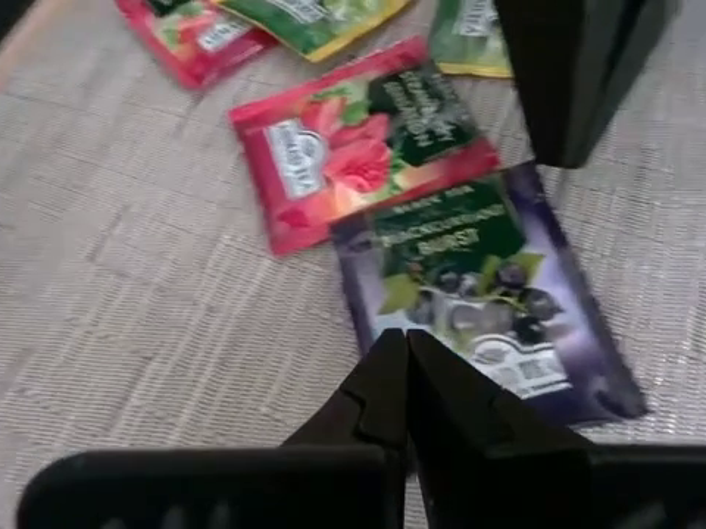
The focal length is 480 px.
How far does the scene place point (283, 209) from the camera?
15.0 centimetres

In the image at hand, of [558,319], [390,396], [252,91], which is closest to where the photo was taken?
[390,396]

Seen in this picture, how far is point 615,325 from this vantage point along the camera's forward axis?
0.390 ft

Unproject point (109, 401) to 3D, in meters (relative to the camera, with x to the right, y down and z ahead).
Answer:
(-0.068, 0.038, 0.133)

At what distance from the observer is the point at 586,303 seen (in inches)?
4.66

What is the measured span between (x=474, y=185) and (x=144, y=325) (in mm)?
105

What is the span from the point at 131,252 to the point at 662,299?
0.513 feet

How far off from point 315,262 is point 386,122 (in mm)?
54

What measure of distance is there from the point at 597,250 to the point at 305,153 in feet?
0.309

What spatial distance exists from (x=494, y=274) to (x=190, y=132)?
12.1 cm

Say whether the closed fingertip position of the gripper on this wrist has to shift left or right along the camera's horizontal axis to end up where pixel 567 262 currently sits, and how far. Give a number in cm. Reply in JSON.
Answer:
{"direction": "right", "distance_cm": 4.3}

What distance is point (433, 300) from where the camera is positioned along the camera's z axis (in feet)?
0.406

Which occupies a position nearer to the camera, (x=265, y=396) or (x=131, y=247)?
(x=265, y=396)

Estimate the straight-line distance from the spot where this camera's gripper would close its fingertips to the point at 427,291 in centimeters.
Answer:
2.1

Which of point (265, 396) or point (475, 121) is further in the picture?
point (475, 121)

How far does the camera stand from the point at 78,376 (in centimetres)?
13.8

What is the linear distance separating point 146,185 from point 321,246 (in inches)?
2.77

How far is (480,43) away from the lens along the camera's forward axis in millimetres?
168

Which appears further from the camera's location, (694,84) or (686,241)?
(694,84)

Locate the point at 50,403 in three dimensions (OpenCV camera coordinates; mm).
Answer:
(-86, 40, 136)

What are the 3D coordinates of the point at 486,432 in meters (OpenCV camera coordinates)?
(0.017, 0.022, 0.061)

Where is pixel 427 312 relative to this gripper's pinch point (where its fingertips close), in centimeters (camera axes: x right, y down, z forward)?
(0.6, -0.7, 1.4)

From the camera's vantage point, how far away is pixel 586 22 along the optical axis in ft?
0.331

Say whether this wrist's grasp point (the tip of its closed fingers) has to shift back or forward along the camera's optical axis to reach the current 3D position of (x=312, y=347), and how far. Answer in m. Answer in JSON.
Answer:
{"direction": "forward", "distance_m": 0.021}

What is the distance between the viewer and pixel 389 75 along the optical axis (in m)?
0.169

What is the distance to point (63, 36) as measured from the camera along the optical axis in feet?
0.716

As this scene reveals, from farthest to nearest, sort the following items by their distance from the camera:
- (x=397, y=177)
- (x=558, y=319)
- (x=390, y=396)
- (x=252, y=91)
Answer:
(x=252, y=91) → (x=397, y=177) → (x=558, y=319) → (x=390, y=396)
